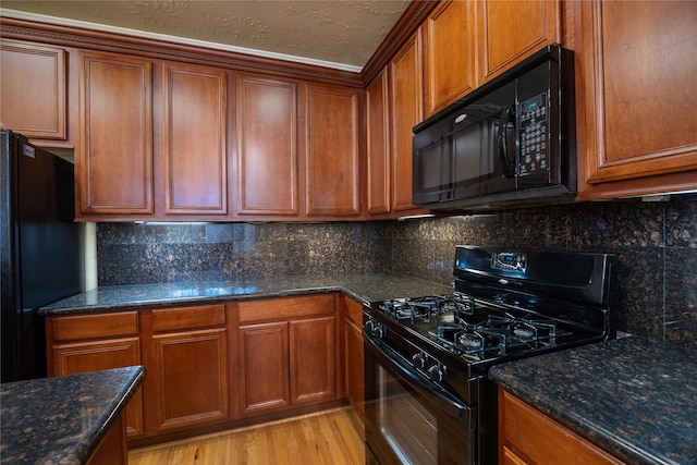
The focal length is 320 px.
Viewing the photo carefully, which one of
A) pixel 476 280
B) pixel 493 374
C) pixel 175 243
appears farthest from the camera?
pixel 175 243

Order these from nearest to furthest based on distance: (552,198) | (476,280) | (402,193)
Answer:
1. (552,198)
2. (476,280)
3. (402,193)

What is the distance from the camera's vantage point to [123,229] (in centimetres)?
223

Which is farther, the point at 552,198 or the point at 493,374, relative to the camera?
the point at 552,198

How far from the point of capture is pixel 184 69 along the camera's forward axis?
2104 millimetres

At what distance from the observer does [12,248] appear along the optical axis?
4.69ft

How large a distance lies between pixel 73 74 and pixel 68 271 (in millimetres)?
1167

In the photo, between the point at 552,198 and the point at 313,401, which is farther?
the point at 313,401

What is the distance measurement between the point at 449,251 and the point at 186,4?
6.91 feet

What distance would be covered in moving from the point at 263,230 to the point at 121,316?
108cm

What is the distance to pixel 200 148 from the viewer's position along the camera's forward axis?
214 centimetres

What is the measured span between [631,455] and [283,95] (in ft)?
7.99

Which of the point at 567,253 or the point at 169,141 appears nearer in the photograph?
the point at 567,253

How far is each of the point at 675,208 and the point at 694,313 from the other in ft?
1.03

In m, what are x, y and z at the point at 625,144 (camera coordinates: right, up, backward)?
(0.72, 0.23, -0.84)

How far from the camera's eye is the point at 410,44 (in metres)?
1.81

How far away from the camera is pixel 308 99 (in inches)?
93.5

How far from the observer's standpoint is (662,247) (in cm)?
101

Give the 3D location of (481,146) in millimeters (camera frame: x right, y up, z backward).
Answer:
(514, 332, -1235)

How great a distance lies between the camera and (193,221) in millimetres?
2152

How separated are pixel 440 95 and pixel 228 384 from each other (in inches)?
80.0

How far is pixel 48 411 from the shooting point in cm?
63

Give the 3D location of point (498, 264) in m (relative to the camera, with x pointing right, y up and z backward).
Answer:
(0.70, -0.15, -1.50)
